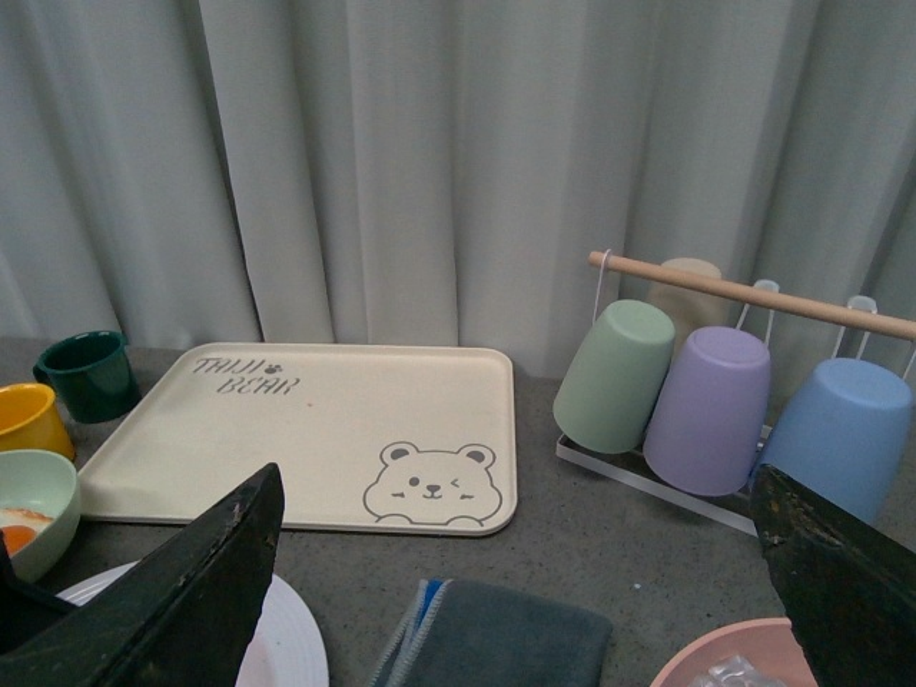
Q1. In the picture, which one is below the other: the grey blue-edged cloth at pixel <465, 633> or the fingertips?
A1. the grey blue-edged cloth at pixel <465, 633>

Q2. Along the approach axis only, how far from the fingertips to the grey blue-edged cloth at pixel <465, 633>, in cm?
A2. around 14.5 cm

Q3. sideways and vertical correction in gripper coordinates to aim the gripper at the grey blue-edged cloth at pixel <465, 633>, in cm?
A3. 0.4 cm to the left and 26.5 cm down

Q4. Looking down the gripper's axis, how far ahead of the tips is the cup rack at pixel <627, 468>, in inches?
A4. around 11.6 in

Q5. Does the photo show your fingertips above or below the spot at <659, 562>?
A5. above

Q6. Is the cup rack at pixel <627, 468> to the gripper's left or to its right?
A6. right

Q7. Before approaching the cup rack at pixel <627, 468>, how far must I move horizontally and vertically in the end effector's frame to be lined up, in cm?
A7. 13.5 cm to the right and 26.2 cm down

